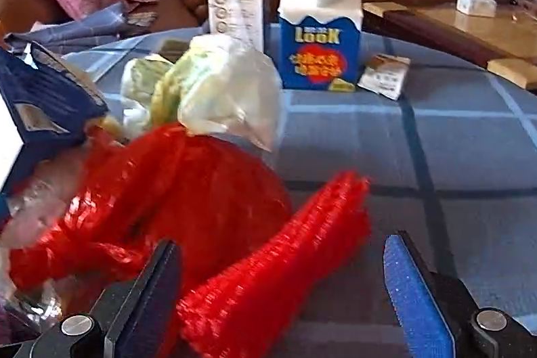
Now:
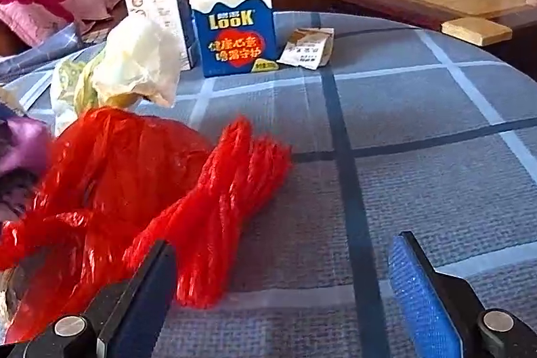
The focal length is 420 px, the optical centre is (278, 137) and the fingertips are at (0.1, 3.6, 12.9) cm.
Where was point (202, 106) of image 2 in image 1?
[281, 122]
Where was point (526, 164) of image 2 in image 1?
out of view
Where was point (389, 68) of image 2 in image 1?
[464, 109]
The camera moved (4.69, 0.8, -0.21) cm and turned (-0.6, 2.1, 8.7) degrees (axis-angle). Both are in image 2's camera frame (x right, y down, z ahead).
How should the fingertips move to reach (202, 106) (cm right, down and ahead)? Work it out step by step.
Match in image 1: (281, 122)
Lens distortion: small
With the camera's turn undone = (281, 122) rotated by (0.6, -2.1, -8.7) degrees = (263, 118)
Shift in x = 263 − 202 = 61 px
Pixels from centre = 263 − 278 = -15 px
Depth = (focal length × move right − pixels from centre × move ahead) ÷ shift = (420 × 4.69 − (-15) × (-0.21)) ÷ 61 = (1969.8 − 3.15) ÷ 61 = 1966.65 ÷ 61 = 32.2 cm
Right of the camera ≈ -6.0 cm
Down from the camera ≈ -2.4 cm
Offset = (right, down, depth) − fingertips = (-6.0, -2.4, 32.2) − (0.1, 3.6, 12.9) = (-6.1, -6.0, 19.3) cm
Would the fingertips close on that exact spot? no
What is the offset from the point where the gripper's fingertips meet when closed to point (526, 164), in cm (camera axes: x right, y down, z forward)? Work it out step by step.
Match in image 1: out of view, so can't triangulate
Estimated depth ≈ 20.3 cm
Right of the camera ≈ 13.7 cm
Down from the camera ≈ 1.5 cm
Offset = (right, down, depth) − fingertips = (13.7, 1.5, 20.3) − (0.1, 3.6, 12.9) = (13.6, -2.1, 7.4) cm
Would the fingertips close on that exact spot? no
